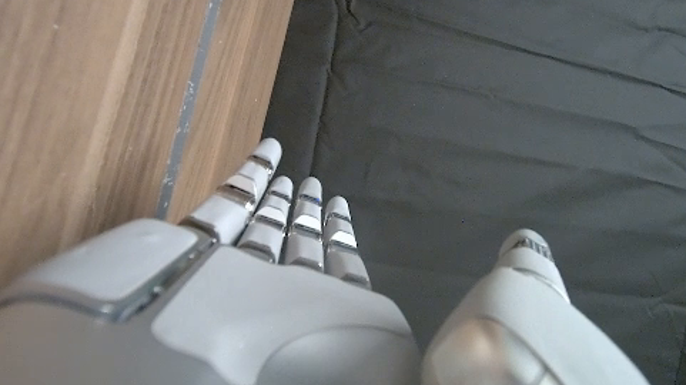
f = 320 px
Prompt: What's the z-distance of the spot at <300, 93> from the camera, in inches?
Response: It's about 19.9 inches away.

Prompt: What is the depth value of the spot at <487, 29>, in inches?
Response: It's roughly 21.2 inches from the lens.

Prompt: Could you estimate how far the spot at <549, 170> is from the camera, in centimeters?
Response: Roughly 54.5 centimeters from the viewpoint.

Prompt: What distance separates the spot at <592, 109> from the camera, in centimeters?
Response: Looks like 55.5 centimeters.

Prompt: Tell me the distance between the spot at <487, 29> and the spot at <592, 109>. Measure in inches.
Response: Around 9.1 inches, point to point.

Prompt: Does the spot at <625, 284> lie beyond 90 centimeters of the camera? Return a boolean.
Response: False

